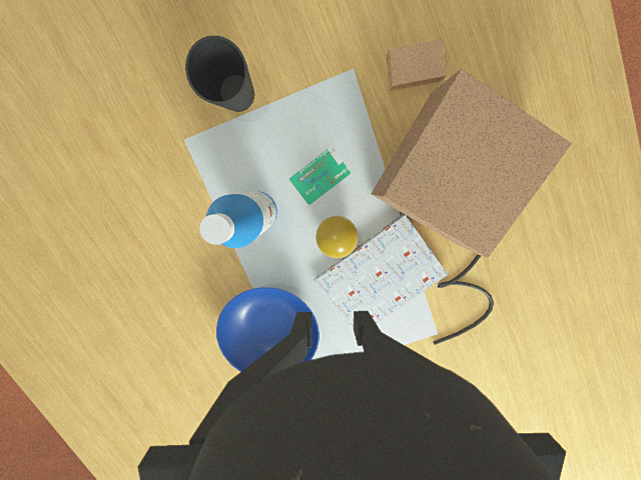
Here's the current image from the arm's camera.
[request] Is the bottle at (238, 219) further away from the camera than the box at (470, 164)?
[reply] No.
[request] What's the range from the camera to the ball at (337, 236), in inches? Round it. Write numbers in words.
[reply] Fifteen inches.
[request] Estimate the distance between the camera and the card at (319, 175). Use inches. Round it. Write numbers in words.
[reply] Seventeen inches.
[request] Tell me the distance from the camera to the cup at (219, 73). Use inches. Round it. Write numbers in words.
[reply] Fifteen inches.
